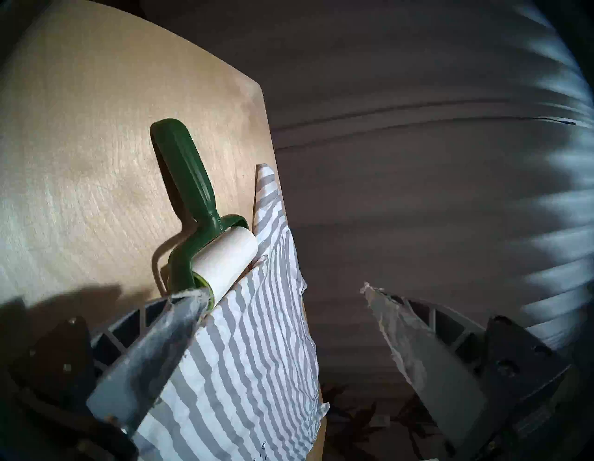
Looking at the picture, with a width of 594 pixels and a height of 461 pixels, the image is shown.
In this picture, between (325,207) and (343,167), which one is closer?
(343,167)

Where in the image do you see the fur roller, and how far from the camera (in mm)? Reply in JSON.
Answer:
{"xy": [205, 235], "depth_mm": 189}

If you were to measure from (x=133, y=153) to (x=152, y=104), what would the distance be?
53 millimetres

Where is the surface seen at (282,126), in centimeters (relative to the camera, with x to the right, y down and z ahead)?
(-5.0, -46.9, 100.6)

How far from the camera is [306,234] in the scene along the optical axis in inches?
47.46

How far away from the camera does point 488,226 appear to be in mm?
998

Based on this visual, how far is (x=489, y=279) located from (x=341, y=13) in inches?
58.36

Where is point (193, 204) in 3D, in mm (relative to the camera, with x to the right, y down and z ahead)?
(-86, -21, 192)

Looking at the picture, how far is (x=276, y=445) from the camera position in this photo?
1.107 feet

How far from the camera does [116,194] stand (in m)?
0.142

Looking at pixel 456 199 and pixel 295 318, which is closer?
pixel 295 318

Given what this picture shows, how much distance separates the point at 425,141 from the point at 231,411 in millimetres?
1127

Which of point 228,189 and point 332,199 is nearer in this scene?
point 228,189

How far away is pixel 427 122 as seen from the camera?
2.932ft

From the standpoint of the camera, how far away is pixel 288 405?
0.423 metres

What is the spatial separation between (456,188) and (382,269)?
0.534m

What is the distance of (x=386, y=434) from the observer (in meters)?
1.149

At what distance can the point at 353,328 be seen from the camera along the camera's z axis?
1.336 m
